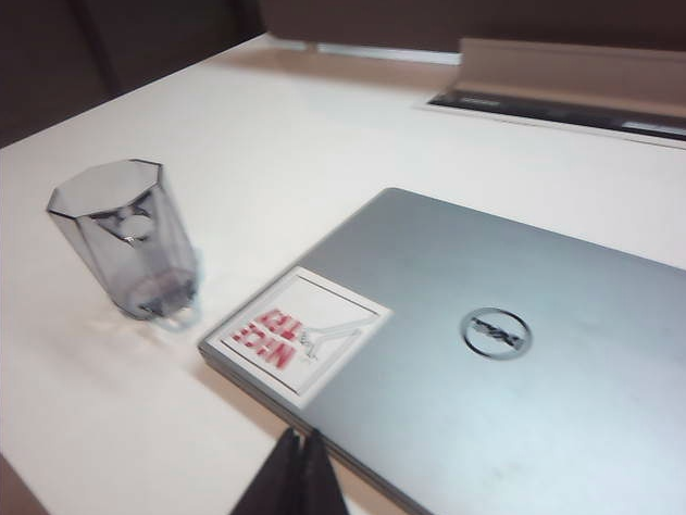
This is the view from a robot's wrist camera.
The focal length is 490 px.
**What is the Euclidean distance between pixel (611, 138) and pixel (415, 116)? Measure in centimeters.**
22.6

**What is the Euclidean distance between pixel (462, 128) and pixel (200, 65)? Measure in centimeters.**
59.8

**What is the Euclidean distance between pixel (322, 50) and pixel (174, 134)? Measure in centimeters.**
35.6

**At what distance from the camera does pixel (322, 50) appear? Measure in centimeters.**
91.0

